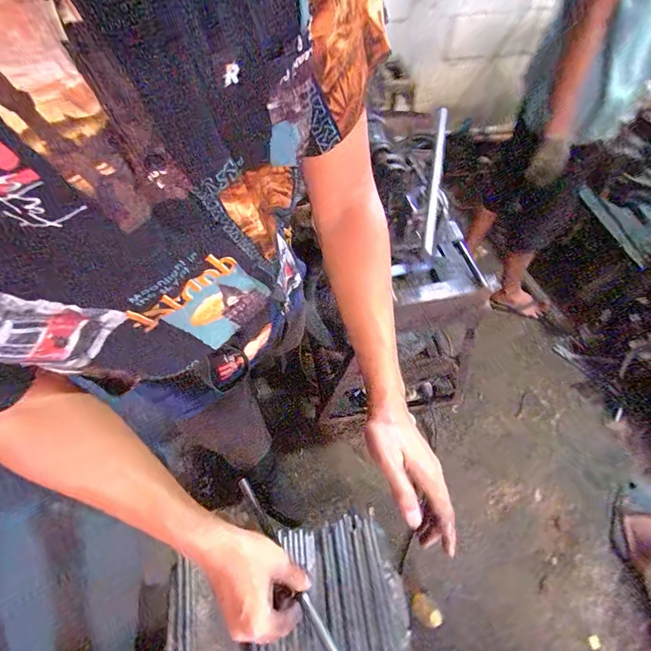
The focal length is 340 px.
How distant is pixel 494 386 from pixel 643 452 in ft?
1.608

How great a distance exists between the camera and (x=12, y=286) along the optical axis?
21.7 cm

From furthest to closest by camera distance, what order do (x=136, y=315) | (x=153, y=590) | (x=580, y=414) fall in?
(x=580, y=414) > (x=153, y=590) > (x=136, y=315)

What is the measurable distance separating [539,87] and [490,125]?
3.243 feet

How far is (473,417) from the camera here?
1268 millimetres

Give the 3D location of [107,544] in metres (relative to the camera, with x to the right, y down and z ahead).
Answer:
(-0.498, 0.501, 0.785)

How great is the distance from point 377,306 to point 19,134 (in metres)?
0.297

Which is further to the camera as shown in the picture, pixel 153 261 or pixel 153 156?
pixel 153 261

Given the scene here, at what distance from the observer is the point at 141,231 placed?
23.9cm

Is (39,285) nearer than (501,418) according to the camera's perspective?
Yes

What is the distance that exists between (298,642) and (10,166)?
871mm

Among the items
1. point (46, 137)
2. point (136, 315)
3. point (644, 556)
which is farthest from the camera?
point (644, 556)

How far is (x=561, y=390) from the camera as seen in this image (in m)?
1.326

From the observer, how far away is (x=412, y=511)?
0.317m

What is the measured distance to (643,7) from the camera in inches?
30.48

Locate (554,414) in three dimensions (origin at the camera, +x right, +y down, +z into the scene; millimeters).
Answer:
(868, 337, 1302)

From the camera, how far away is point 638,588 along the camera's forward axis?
3.349 ft

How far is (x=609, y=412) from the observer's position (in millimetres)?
1247

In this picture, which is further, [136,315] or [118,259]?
[136,315]

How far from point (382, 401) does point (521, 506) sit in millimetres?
1106

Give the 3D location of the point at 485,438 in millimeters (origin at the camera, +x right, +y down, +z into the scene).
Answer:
(609, 432, 1311)

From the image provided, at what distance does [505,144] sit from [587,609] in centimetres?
198.2

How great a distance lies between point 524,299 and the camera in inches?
60.03
